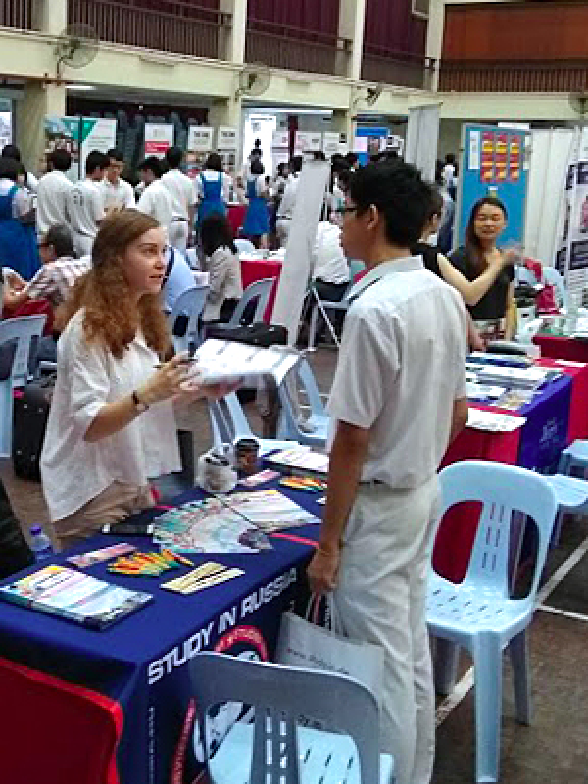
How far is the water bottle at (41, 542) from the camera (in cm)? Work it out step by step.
Opposite edges: (33, 524), (47, 558)
Actual span: about 10.0 cm
Apparent span = sqrt((47 - 33)^2 + (558 - 524)^2) = 37 px
Focal length: about 1150 px
Depth = focal length * actual span / apparent span = 1150 * 10.0 / 37 = 310.8 cm
